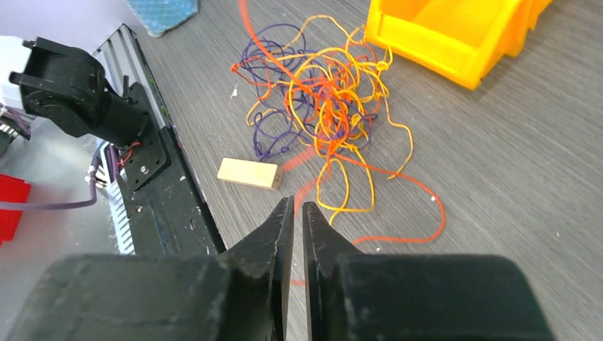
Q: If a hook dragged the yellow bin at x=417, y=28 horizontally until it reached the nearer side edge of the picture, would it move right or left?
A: right
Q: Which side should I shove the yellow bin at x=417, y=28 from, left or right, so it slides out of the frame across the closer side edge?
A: left
